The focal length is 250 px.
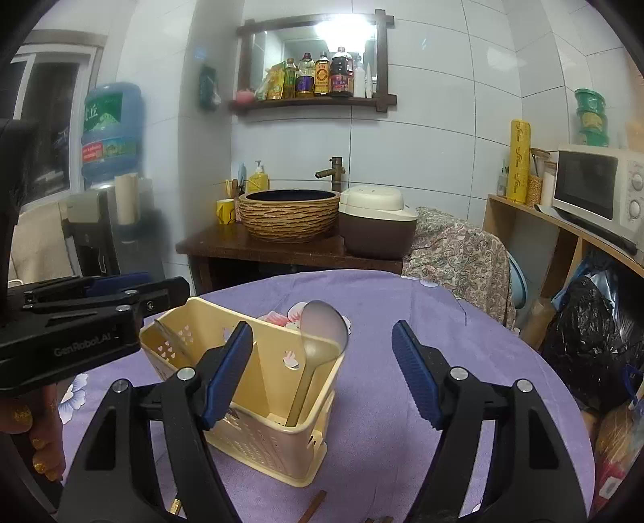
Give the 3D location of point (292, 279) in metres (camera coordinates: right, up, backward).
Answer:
(-0.063, -0.040, -0.516)

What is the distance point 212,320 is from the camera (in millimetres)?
193

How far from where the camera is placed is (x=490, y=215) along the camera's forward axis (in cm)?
99.6

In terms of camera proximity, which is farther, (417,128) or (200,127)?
(417,128)

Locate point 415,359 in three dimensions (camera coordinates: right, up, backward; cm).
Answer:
(3.6, -3.8, -8.4)

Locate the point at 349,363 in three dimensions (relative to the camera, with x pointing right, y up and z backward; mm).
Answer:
(38, -145, -327)

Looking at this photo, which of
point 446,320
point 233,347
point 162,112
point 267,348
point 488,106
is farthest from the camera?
point 488,106

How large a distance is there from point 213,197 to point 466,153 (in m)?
1.191

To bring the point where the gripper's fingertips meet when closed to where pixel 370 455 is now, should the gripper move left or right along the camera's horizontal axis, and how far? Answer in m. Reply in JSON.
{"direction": "right", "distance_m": 0.050}

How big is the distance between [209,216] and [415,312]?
943mm

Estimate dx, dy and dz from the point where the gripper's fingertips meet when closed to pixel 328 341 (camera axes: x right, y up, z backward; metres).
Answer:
(0.002, -0.011, -0.009)

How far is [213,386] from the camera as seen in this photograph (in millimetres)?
69

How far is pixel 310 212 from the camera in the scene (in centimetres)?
75.3

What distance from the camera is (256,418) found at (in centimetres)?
10.0

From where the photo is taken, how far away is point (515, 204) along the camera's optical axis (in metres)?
0.751

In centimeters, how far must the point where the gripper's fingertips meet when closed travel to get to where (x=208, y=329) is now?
12.7

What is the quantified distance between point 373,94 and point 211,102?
2.234ft

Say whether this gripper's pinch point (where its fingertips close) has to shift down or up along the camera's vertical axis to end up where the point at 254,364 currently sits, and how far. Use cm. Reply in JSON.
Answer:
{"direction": "down", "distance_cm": 4.8}

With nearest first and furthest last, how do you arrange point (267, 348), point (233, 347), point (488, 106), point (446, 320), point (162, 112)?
point (233, 347) < point (267, 348) < point (446, 320) < point (162, 112) < point (488, 106)

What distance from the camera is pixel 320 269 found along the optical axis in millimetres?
737

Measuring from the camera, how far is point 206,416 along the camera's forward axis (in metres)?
0.057

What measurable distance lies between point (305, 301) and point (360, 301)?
4.20 inches

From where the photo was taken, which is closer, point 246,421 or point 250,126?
point 246,421

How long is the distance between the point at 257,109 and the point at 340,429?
125.1cm

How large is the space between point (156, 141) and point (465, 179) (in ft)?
4.425

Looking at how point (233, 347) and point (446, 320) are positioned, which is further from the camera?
point (446, 320)

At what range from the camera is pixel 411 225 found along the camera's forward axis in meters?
0.655
